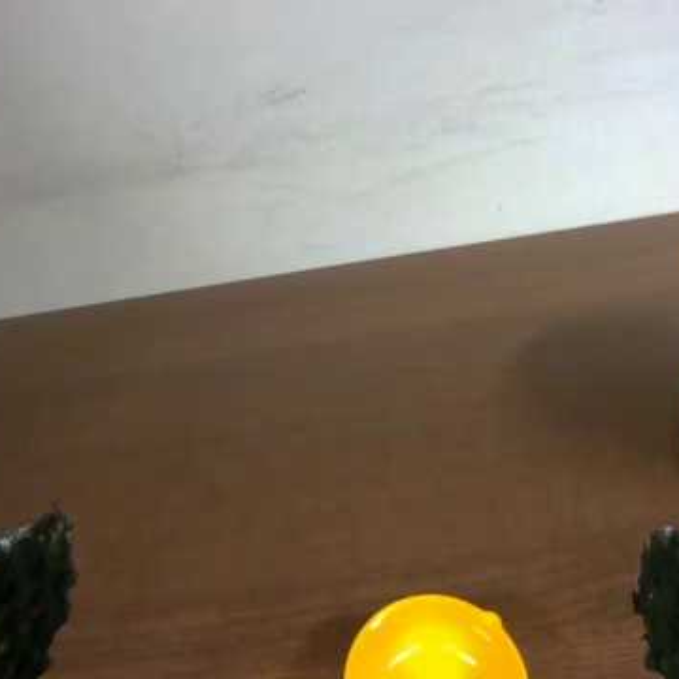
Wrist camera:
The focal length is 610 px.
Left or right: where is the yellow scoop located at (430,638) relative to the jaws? right
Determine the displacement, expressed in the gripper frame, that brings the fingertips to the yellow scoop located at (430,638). right by 0.026 m, down by 0.139 m, forward by 0.093 m
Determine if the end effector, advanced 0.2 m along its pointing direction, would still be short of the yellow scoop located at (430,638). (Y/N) N
